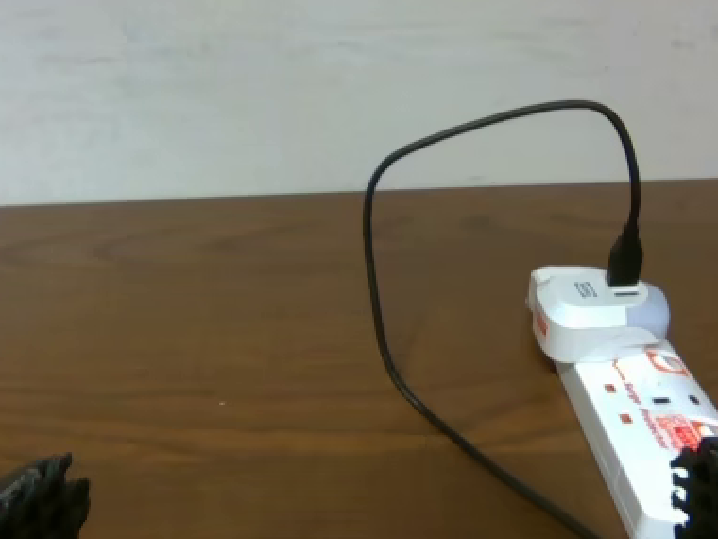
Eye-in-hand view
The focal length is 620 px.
Tell me how far into the scene the white power strip seen at [643, 407] sits, measured from the camera. No need to be exact. Answer: About 30 cm.
Q: lateral offset of the white power strip seen at [643, 407] from the end effector's fingertips. No need to be exact. Answer: 14 cm right.
